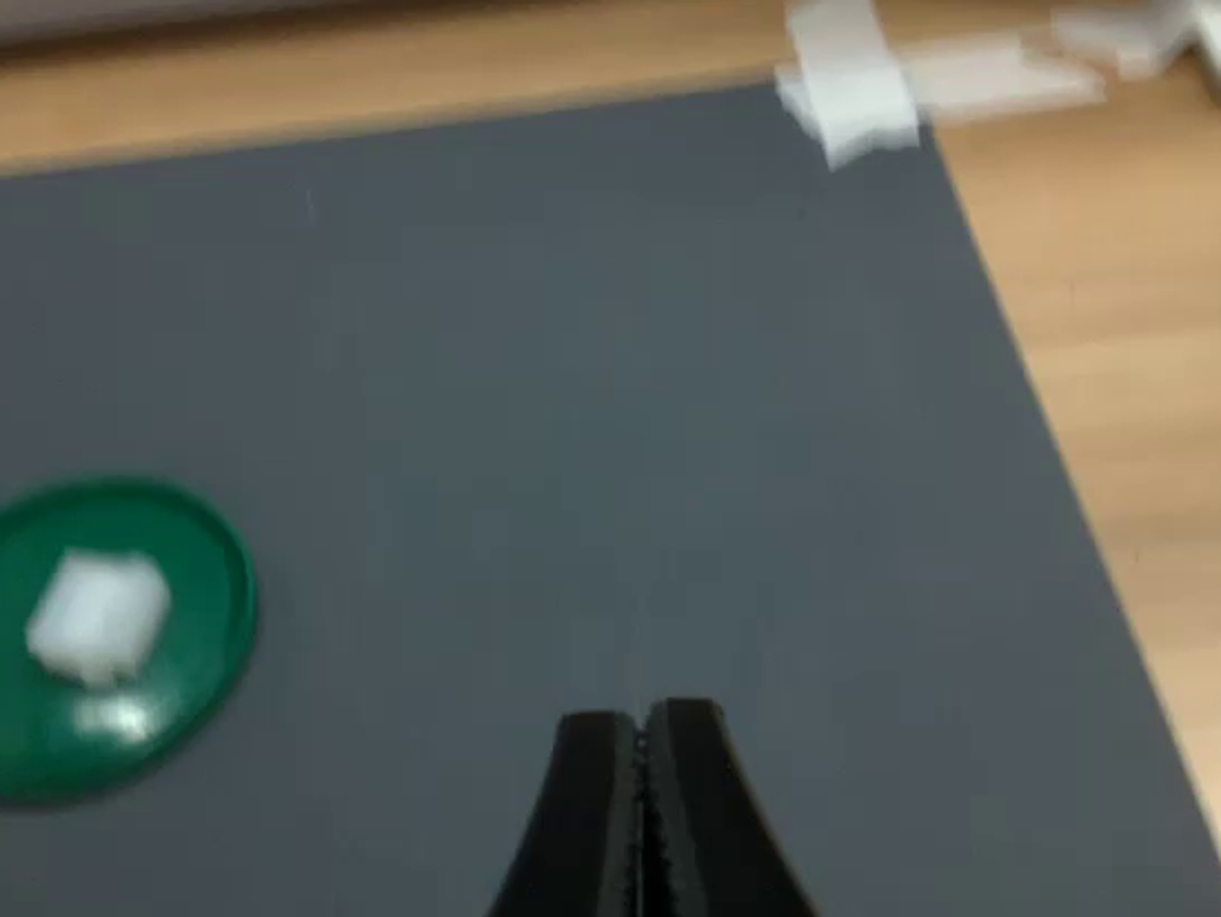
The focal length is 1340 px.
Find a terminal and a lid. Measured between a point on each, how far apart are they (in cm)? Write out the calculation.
Terminal: pixel (96, 618), depth ≈ 31.6 cm
Lid: pixel (1, 718), depth ≈ 31.9 cm
Gap in the image plane ≈ 3.3 cm
Depth gap = 31.9 - 31.6 = 0.3 cm
Total distance = √(gap in the image plane² + depth gap²) = √(3.3² + 0.3²) = 3.3 cm
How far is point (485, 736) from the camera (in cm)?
31.0
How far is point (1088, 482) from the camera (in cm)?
33.8
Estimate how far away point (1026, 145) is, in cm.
41.0
